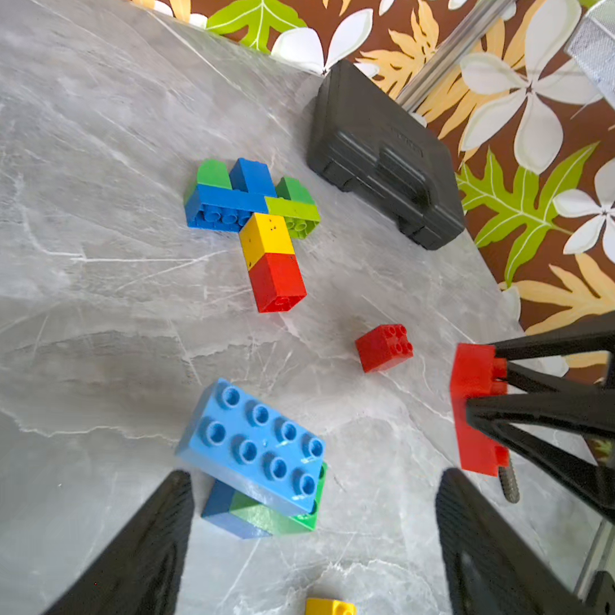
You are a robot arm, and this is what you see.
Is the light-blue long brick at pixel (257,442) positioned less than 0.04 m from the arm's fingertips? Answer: No.
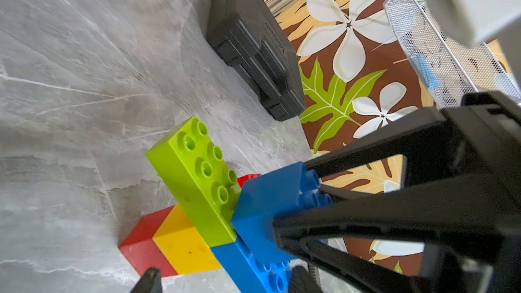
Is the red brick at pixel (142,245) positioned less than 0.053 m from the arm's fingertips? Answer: No.
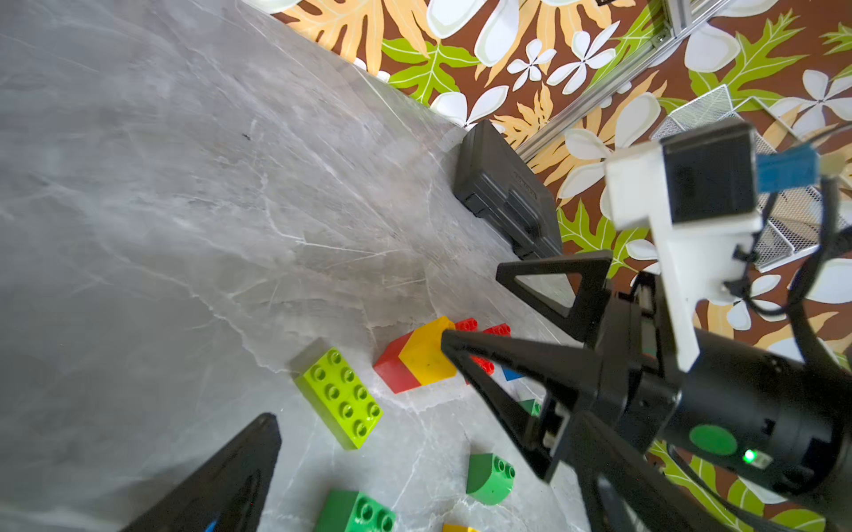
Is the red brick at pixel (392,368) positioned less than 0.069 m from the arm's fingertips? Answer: No.
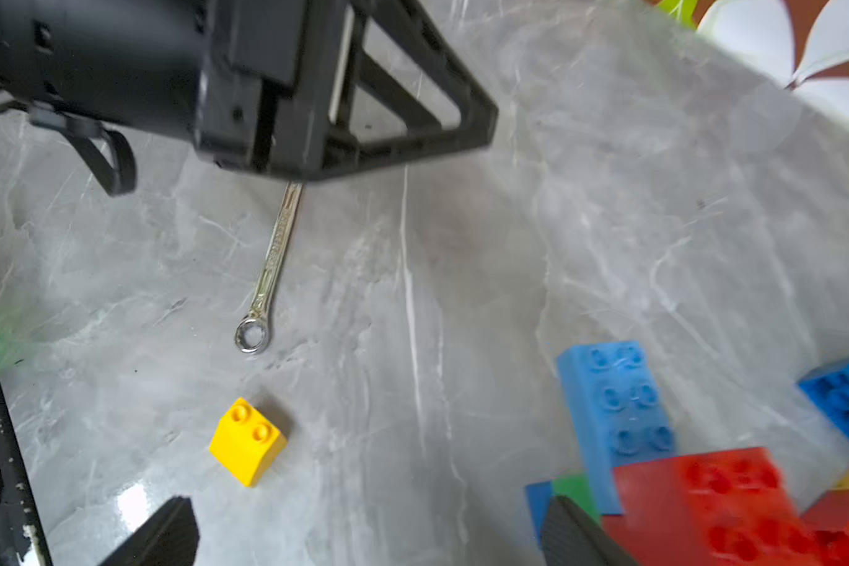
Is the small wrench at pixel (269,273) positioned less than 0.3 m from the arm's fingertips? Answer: Yes.
